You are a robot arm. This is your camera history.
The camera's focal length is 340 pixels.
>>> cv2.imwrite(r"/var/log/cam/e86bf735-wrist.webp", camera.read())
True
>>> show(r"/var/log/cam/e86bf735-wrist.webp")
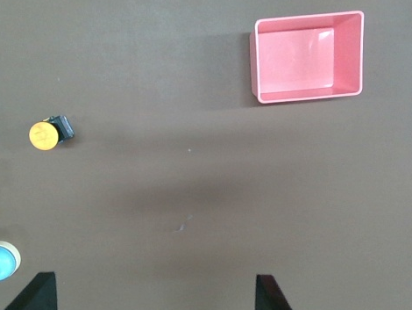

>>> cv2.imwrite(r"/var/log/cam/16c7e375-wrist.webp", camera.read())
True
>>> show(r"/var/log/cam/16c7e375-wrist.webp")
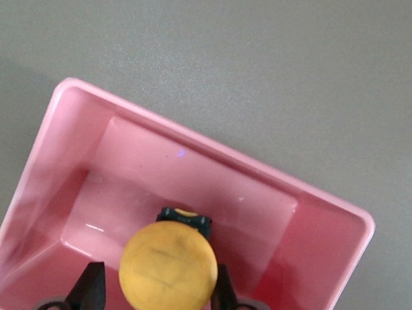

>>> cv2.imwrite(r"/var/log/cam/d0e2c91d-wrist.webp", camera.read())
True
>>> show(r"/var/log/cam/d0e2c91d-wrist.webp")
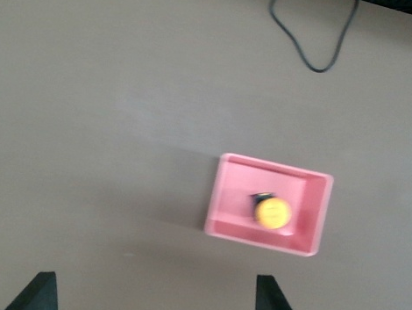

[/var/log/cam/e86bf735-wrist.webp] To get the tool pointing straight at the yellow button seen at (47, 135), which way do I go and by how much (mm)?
left: 169 millimeters, up: 58 millimeters

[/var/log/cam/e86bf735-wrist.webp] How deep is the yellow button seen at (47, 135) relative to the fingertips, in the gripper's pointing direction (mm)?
approximately 304 millimeters

